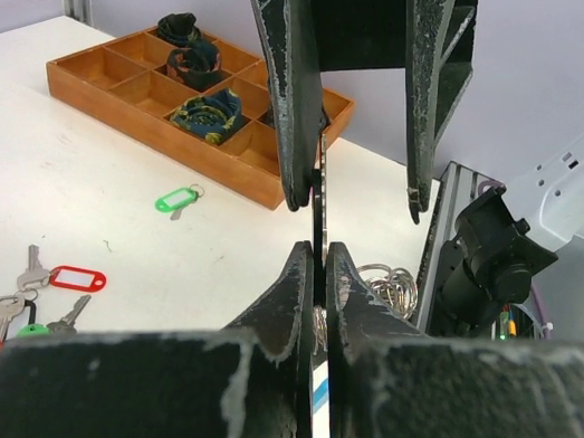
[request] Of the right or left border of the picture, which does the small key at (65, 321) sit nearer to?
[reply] left
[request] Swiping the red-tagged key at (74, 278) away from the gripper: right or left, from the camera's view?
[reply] left
